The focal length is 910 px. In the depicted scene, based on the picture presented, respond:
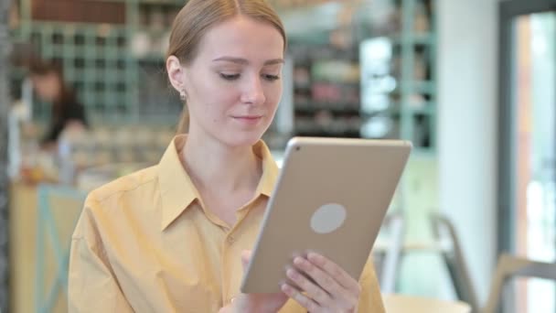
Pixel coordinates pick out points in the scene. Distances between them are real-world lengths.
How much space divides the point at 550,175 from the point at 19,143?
5151mm

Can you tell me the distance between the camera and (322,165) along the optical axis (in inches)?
52.9

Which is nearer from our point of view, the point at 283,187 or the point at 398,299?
the point at 283,187

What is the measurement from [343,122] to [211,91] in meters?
6.24

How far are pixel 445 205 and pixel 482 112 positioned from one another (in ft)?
2.32

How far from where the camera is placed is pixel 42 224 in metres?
4.34

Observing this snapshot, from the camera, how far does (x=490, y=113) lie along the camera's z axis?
630 cm

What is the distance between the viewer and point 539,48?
5941 mm

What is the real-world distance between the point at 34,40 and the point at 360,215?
8380 millimetres

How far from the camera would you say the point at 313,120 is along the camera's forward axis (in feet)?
25.9

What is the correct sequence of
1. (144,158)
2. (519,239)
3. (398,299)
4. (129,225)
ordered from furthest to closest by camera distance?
(144,158)
(519,239)
(398,299)
(129,225)

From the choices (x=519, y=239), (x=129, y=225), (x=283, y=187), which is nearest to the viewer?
(x=283, y=187)

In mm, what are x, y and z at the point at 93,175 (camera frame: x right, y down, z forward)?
(-988, 101, 4898)

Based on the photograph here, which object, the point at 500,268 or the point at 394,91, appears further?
the point at 394,91

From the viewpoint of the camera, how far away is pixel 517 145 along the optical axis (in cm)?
617

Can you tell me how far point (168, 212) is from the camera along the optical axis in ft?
5.43

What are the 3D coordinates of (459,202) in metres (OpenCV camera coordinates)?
(1.26, 0.32, 6.36)

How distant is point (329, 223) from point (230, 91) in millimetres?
311

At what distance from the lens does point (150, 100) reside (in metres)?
9.82

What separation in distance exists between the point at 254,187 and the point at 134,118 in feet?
26.7

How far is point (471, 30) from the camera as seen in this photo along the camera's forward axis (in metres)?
6.33

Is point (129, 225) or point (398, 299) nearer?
point (129, 225)

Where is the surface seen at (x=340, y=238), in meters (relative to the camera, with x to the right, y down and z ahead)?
(0.10, 0.13, 1.44)
